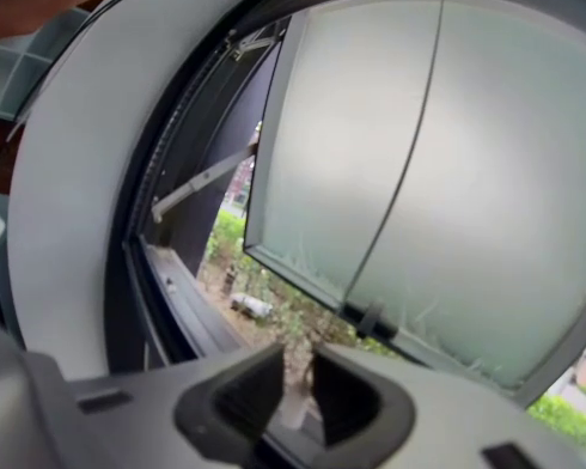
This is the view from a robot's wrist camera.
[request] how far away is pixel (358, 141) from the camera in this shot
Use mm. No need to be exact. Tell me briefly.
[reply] Close to 327 millimetres.
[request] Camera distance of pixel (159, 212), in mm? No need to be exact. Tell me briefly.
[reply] 335 millimetres.
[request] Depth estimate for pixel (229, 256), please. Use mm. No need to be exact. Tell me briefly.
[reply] 2193 millimetres, roughly.
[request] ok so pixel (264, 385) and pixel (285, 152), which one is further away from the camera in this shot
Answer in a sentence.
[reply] Pixel (285, 152) is further.
